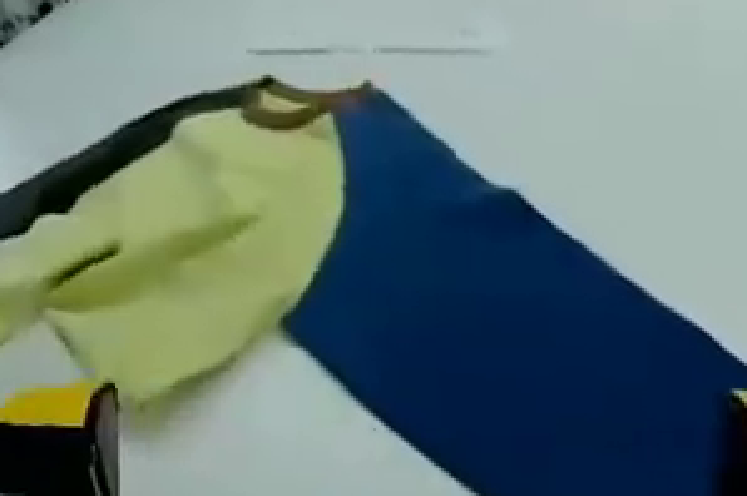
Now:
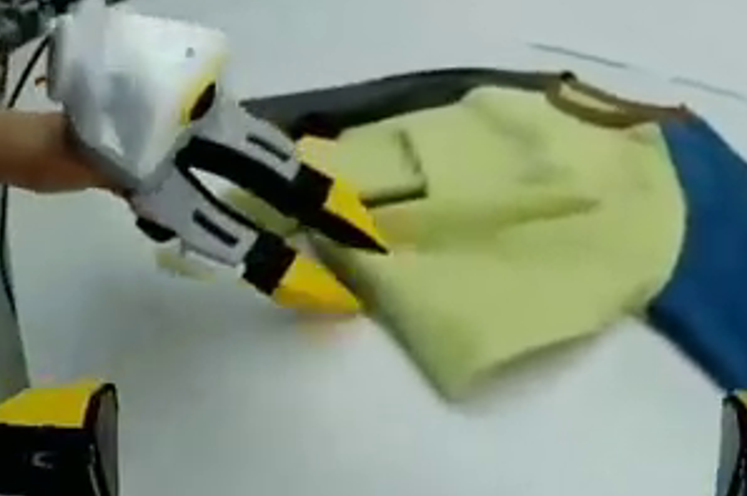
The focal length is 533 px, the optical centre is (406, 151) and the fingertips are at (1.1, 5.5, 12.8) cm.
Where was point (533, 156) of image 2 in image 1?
[210, 181]
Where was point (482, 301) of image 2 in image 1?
[147, 345]
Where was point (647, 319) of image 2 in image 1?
[284, 332]
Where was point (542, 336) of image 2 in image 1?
[184, 371]
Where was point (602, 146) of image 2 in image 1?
[277, 152]
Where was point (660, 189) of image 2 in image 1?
[323, 185]
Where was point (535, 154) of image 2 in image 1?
[210, 179]
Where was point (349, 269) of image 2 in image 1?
[68, 331]
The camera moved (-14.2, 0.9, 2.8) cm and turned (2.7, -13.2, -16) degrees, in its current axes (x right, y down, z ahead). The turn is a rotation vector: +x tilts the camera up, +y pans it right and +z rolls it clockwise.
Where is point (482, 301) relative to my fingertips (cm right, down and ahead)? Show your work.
In image 1: (147, 345)
Lens distortion: too large to triangulate
Depth ~ 24.4 cm
Right of the camera ~ 3.6 cm
Down from the camera ~ 7.1 cm
Offset = (right, down, depth) - fingertips = (3.6, 7.1, 24.4) - (1.1, 5.5, 12.8) = (2.5, 1.6, 11.6) cm
Would closing now pinch that exact spot? no
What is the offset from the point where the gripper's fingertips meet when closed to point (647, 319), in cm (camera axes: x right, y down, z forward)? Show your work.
In image 1: (284, 332)
Lens distortion: too large to triangulate
Depth ~ 23.6 cm
Right of the camera ~ 12.0 cm
Down from the camera ~ 8.3 cm
Offset = (right, down, depth) - fingertips = (12.0, 8.3, 23.6) - (1.1, 5.5, 12.8) = (10.9, 2.8, 10.8) cm
Would closing now pinch that exact spot? no
